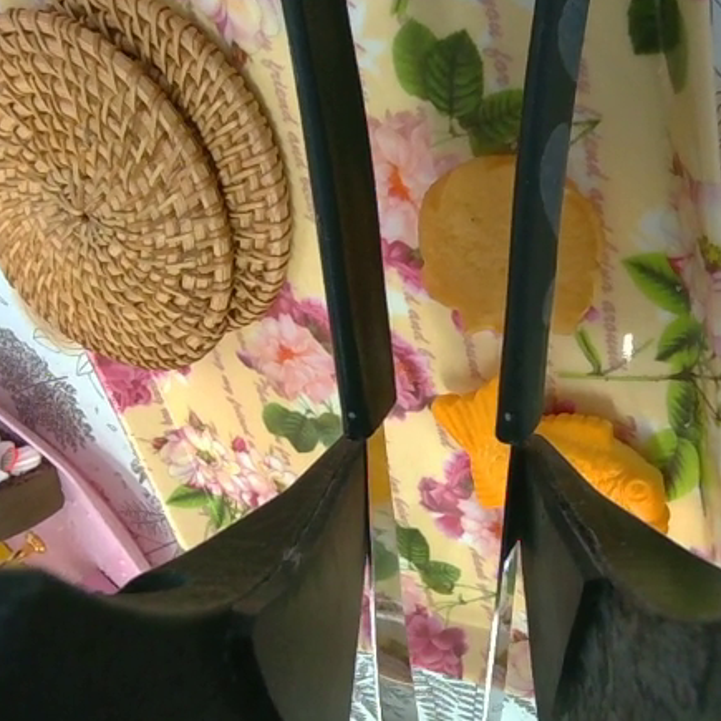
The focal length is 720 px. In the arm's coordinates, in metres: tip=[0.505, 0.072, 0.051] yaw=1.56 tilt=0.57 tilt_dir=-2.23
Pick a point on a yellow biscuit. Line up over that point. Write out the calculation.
Yellow biscuit: pixel (464, 214)
Spot straight below the gripper: (521, 352)
Gap right in the picture ≈ -0.007 m
Gap up in the picture ≈ 0.040 m
Picture right, in the arm's axes = (cos(yaw), sin(yaw)) = (cos(1.56), sin(1.56)) = (0.011, 1.000)
Picture up, in the arm's axes = (-sin(yaw), cos(yaw)) = (-1.000, 0.011)
Move = gap right · picture right + gap up · picture up = -0.007 · (0.011, 1.000) + 0.040 · (-1.000, 0.011) = (-0.040, -0.007) m
New position = tip + move = (0.505, 0.072) + (-0.040, -0.007) = (0.465, 0.065) m
Distance to move = √((-0.040)² + (-0.007)²) = 0.041 m
Lined up before the move (within 0.02 m)? 0.041 ≥ 0.02, so no
